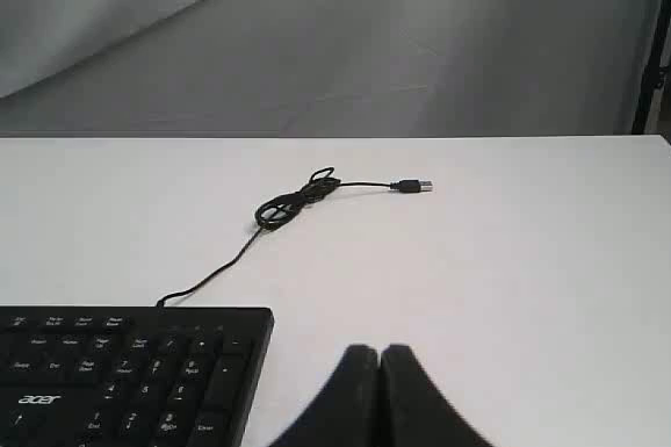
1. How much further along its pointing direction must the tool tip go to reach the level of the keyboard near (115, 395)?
approx. 16.2 cm
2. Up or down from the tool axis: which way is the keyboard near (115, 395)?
down
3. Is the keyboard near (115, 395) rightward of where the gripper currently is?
no
